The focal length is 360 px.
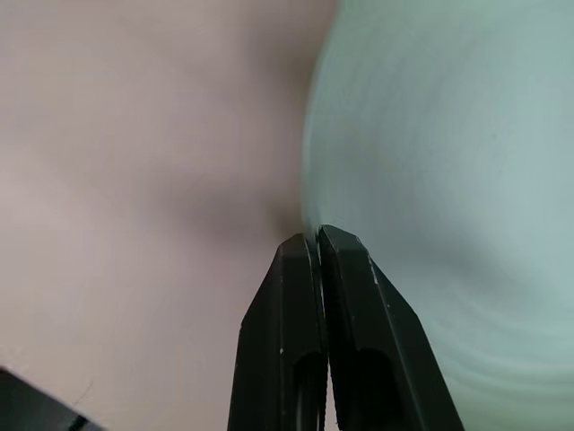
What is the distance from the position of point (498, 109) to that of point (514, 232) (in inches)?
1.62

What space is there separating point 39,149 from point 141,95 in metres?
0.037

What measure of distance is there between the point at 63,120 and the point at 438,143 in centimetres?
12.1

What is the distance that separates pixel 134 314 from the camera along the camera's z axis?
11.6 cm

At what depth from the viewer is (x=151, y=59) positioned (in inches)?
4.66

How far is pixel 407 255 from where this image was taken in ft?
0.374

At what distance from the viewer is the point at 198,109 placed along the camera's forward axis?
0.396 feet

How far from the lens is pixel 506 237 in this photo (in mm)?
119

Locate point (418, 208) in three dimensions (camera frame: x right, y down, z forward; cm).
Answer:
(4.3, -0.2, 11.3)

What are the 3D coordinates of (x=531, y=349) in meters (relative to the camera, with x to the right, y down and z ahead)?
(0.088, 0.048, 0.125)

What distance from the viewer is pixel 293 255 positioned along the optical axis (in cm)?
7.7

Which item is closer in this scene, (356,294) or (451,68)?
(356,294)

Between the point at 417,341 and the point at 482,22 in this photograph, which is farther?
the point at 482,22

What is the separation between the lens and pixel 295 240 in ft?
0.285

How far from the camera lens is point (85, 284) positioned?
4.51 inches

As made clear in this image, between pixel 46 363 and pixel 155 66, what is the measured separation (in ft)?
0.334

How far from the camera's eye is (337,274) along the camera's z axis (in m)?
0.073

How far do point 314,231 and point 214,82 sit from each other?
0.061 meters

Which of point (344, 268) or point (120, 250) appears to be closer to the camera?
point (344, 268)

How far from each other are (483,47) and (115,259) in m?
0.137

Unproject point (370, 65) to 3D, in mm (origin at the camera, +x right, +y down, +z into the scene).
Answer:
(27, -45, 106)
